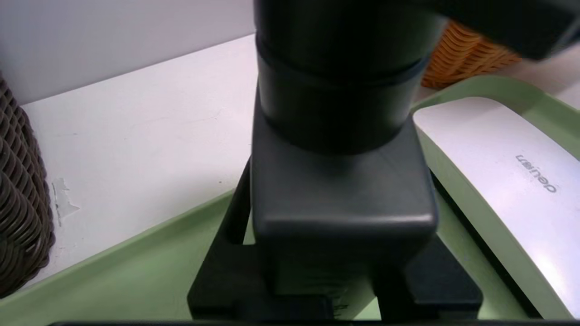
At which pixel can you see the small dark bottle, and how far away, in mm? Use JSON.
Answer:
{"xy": [340, 190], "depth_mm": 58}

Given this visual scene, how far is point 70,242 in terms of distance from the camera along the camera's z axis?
6.22 inches

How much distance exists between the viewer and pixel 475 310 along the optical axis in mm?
67

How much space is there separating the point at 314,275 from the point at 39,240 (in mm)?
147

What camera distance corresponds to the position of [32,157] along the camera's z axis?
172 millimetres

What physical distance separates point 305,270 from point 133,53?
25.0 cm

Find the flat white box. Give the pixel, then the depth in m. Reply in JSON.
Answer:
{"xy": [507, 181], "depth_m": 0.138}

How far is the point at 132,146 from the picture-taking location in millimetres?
201

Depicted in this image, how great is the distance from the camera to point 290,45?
0.048m

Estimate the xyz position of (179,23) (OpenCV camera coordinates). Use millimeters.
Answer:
(-93, -120, 245)

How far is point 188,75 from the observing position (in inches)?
9.79

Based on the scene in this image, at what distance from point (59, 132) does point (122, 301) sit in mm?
141

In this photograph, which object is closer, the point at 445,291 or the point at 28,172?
the point at 445,291

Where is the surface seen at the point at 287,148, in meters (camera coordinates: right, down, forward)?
(0.000, -0.003, 0.063)

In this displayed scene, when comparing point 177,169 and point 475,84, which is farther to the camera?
point 475,84

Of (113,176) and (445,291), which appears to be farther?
(113,176)

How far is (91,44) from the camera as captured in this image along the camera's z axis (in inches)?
8.73

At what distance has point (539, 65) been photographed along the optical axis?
25.1cm
